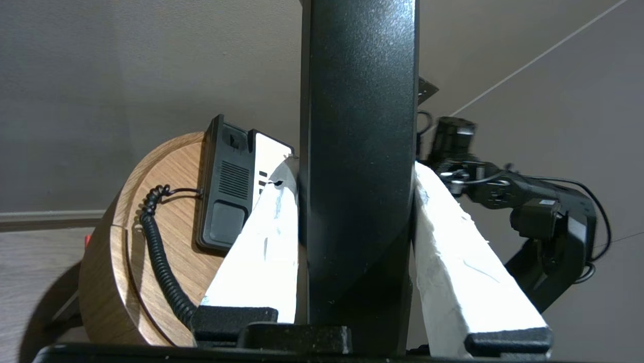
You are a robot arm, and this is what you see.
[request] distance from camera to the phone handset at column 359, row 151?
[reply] About 9.6 cm.
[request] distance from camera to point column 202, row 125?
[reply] About 66.6 cm.
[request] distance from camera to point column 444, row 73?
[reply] About 81.1 cm.
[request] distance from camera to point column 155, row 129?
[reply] About 62.5 cm.
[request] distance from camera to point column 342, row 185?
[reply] About 9.7 cm.
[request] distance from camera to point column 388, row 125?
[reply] About 9.6 cm.
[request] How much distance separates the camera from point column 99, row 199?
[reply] About 77.6 cm.
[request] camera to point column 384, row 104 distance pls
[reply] About 9.5 cm.
